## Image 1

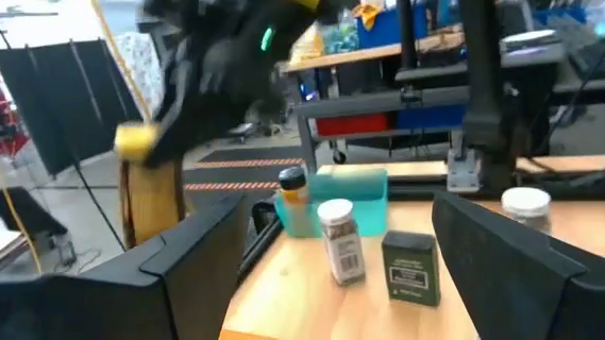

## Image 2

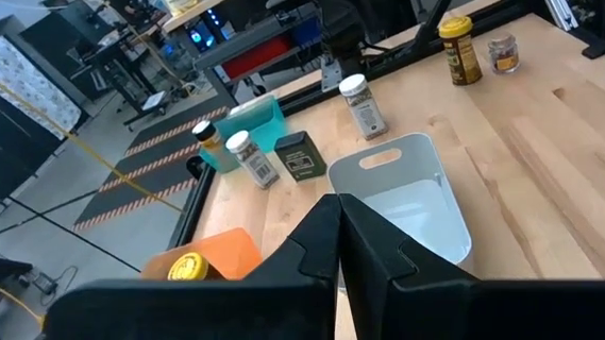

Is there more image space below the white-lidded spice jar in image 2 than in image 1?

Yes

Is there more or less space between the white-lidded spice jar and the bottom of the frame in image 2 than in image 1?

More

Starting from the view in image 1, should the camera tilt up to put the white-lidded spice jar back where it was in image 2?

No

